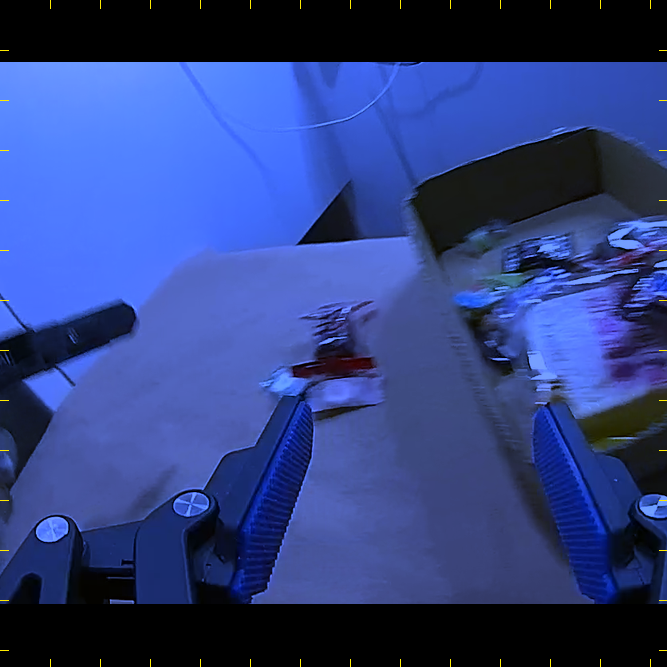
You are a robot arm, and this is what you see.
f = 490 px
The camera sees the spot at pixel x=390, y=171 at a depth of 85.3 centimeters.
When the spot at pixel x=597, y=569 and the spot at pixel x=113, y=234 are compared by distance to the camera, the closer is the spot at pixel x=597, y=569.
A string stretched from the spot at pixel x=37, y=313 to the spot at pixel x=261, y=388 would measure 28.9 centimeters.
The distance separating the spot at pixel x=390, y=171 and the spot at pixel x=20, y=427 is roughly 72.0 centimeters.
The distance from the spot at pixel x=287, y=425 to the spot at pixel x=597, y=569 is 6.9 centimeters.
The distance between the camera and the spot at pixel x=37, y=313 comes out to 45.9 centimeters.
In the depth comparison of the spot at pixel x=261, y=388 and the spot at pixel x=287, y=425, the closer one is the spot at pixel x=287, y=425.
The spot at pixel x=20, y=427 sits 44.7 centimeters from the camera.
